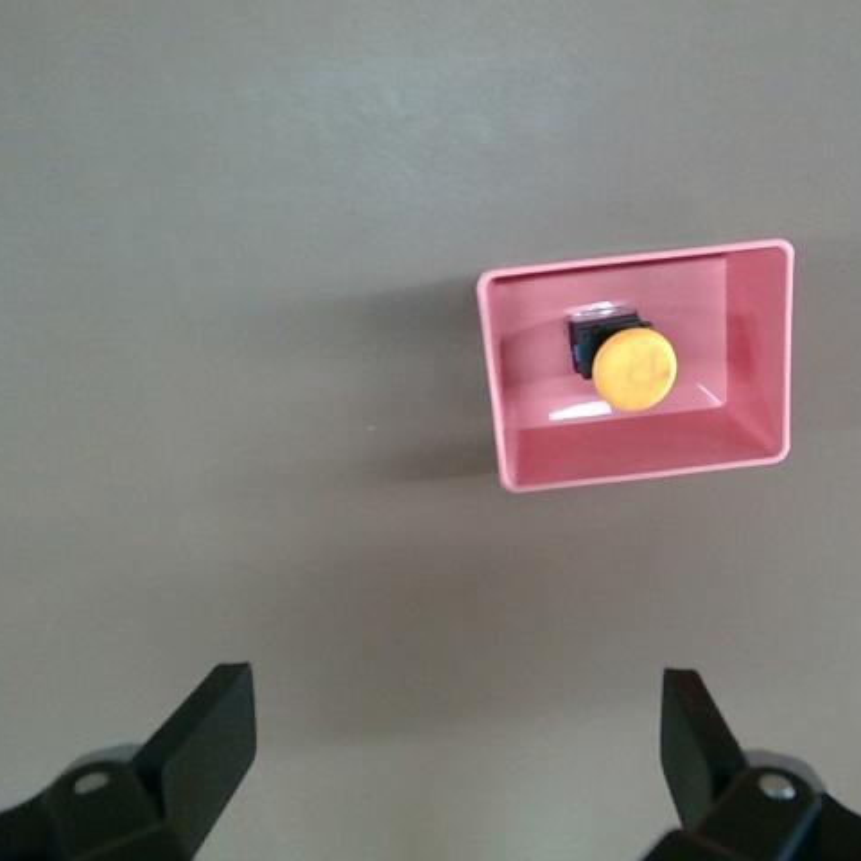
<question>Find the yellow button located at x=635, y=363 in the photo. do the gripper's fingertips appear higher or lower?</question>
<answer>The gripper's fingertips are lower in the photo.</answer>
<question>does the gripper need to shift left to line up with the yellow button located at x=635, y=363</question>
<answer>No.</answer>
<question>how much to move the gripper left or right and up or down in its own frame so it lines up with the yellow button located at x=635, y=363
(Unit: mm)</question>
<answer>It's 69 mm right and 73 mm up.</answer>
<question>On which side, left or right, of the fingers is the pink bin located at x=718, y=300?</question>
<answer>Hmm, right.</answer>
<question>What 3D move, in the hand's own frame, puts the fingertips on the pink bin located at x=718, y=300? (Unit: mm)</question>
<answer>Move the gripper 129 mm right, 107 mm up and 235 mm forward.</answer>
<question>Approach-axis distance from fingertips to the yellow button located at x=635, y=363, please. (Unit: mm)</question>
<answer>The yellow button located at x=635, y=363 is 159 mm ahead.</answer>
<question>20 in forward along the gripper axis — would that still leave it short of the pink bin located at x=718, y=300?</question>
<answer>No.</answer>
